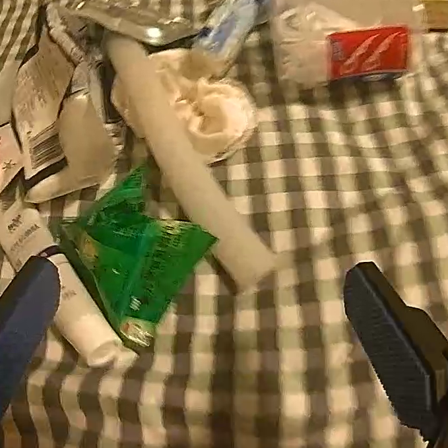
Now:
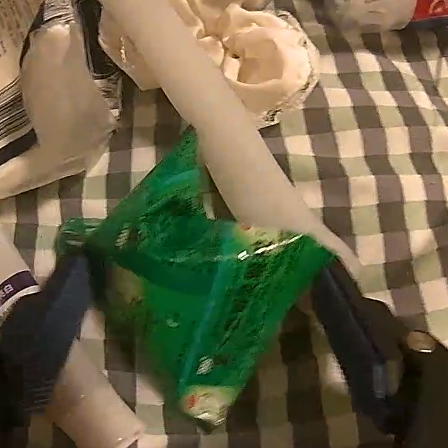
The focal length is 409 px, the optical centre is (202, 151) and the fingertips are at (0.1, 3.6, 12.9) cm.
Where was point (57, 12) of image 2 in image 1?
[80, 87]
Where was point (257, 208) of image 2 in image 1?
[201, 212]
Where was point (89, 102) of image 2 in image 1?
[102, 140]
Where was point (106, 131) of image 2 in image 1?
[113, 159]
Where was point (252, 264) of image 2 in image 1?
[162, 239]
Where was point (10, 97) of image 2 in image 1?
[50, 135]
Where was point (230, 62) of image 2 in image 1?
[194, 119]
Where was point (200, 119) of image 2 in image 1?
[167, 155]
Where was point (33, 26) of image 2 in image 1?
[65, 95]
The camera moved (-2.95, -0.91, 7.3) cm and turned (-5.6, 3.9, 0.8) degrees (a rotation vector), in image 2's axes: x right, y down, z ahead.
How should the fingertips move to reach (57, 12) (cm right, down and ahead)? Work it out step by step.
In image 1: (80, 87)
Lens distortion: too large to triangulate
Estimated depth: about 10.9 cm
Right of the camera: about -4.2 cm
Down from the camera: about -4.0 cm
From the fingertips = (right, down, depth) - fingertips = (-4.2, -4.0, 10.9) - (0.1, 3.6, 12.9) = (-4.3, -7.6, -2.0) cm
If I closed now, would that point be between the fingertips? no
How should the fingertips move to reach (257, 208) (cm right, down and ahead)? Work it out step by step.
In image 1: (201, 212)
Lens distortion: small
Without the rotation = (201, 212) rotated by (5.6, -3.9, -0.8) degrees = (174, 172)
Parallax in x = 174 - 257 = -83 px
Pixels from centre = 174 - 202 = -28 px
Depth = (focal length * move right - pixels from centre * move ahead) / parallax = (409 * (-2.95) - (-28) * 7.3) / (-83) = (-1206.55 - (-204.4)) / (-83) = -1002.15 / (-83) = 12.1 cm
Right of the camera = (x - centre x) * depth / focal length = (257 - 202) * 12.1 / 409 = 1.6 cm
Down from the camera = (y - centre y) * depth / focal length = (208 - 151) * 12.1 / 409 = 1.7 cm
From the fingertips = (right, down, depth) - fingertips = (1.6, 1.7, 12.1) - (0.1, 3.6, 12.9) = (1.5, -1.9, -0.8) cm
If I closed now, would that point be between the fingertips? no
